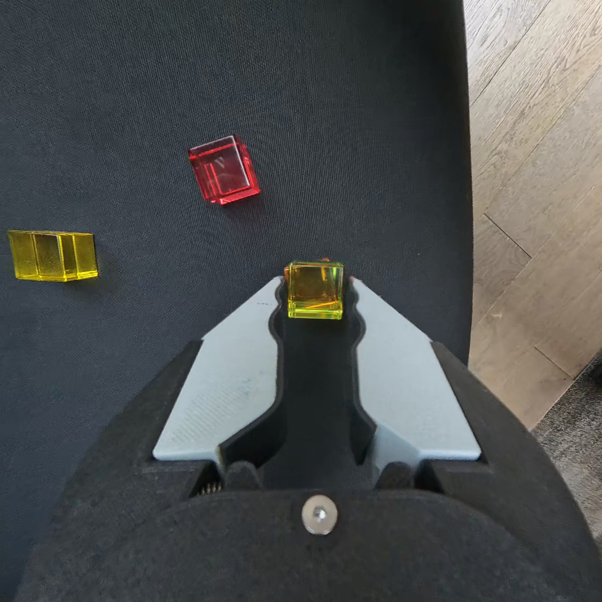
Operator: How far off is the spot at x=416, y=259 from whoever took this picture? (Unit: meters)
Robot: 0.187m.
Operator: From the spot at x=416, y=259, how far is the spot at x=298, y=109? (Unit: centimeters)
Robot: 10.9cm.
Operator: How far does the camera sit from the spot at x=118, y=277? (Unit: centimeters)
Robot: 18.6cm.
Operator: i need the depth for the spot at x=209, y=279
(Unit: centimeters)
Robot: 18.5cm.
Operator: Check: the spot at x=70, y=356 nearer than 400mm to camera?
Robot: Yes.
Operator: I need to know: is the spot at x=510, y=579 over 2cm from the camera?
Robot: Yes.
